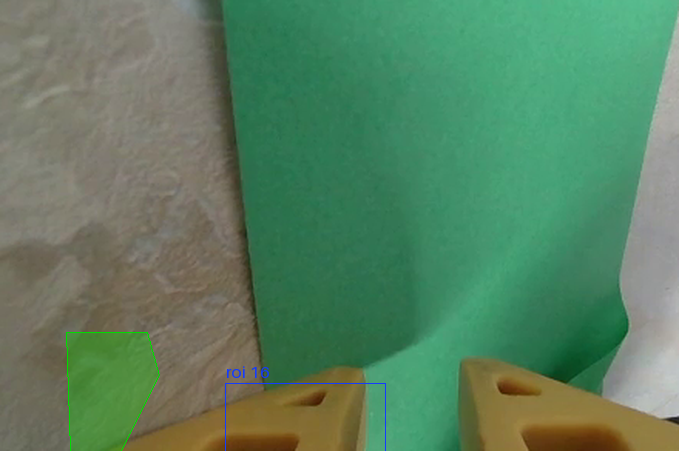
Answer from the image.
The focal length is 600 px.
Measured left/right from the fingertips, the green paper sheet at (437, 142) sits 4 millimetres right.
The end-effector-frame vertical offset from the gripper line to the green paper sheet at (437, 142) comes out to 37 millimetres up.
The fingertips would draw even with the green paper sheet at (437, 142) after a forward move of 9 millimetres.
